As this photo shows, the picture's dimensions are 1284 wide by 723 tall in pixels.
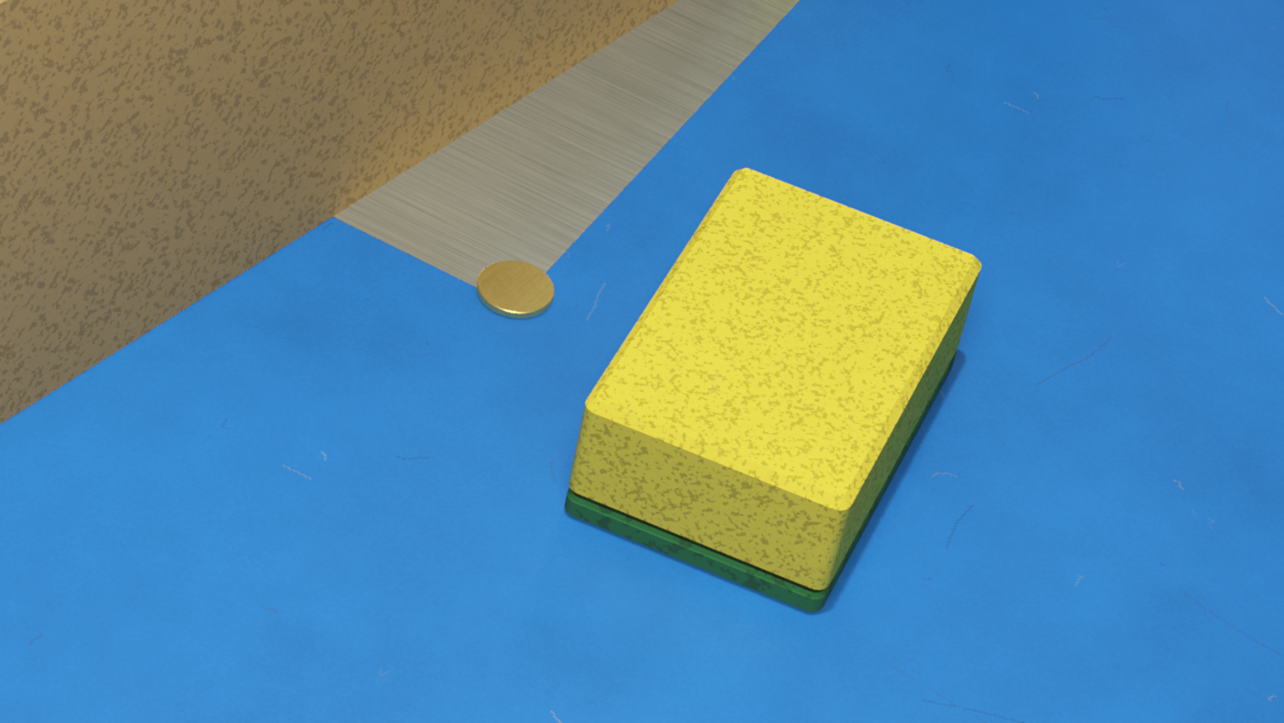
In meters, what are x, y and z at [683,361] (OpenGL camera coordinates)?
(0.009, 0.000, -0.851)

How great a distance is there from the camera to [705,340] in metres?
0.857

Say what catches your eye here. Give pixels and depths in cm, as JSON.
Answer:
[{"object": "coin", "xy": [514, 289], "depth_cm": 90.8}]

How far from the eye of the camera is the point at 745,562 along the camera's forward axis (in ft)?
2.786

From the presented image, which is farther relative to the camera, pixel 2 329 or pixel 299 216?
pixel 299 216

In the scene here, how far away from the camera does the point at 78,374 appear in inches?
34.14

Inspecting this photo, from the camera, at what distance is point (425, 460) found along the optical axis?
86.5 cm

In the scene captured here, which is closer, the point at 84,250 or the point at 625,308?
the point at 84,250

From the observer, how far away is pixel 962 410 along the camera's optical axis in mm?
905

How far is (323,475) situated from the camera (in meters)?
0.857

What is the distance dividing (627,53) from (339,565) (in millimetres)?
198

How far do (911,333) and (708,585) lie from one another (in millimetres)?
74

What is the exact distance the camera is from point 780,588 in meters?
0.848

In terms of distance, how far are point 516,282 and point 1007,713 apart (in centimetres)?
16.0

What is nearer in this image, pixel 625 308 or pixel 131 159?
pixel 131 159

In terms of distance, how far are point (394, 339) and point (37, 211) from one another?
10.6 centimetres

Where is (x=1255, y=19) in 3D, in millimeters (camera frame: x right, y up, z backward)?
(162, 90, -1036)

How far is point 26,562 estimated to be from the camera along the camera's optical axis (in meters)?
0.824
